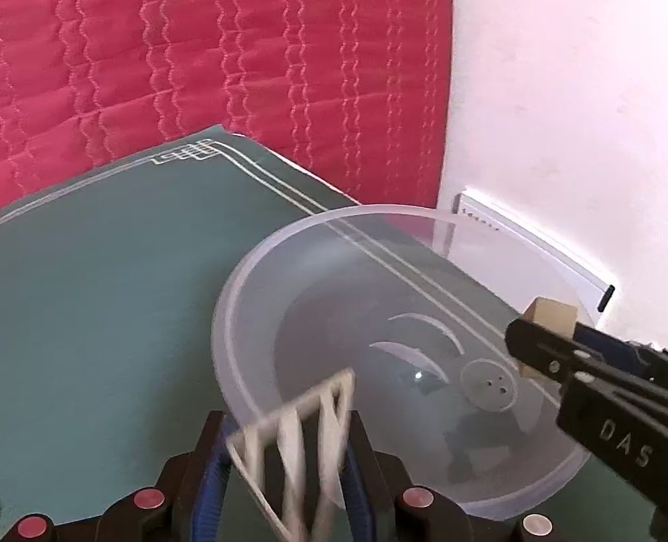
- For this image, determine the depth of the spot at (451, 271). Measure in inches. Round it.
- 12 in.
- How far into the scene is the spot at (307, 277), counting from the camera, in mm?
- 267 mm.
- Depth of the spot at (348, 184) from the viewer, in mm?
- 717 mm.
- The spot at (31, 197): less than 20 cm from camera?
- No.
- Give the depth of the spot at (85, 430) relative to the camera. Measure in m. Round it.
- 0.18 m.
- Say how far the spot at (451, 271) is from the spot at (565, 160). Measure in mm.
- 563 mm.
